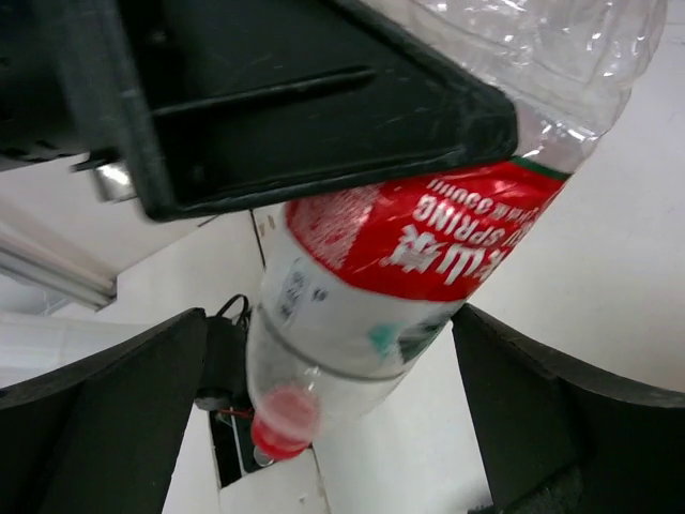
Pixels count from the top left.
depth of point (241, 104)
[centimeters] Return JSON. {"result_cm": 9.3}
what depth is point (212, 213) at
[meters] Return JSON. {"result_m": 0.093}
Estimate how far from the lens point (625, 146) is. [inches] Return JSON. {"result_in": 19.0}
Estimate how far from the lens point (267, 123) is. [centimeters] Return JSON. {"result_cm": 9.5}
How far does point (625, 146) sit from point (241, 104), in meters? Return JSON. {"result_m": 0.532}
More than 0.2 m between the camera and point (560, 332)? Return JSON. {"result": true}
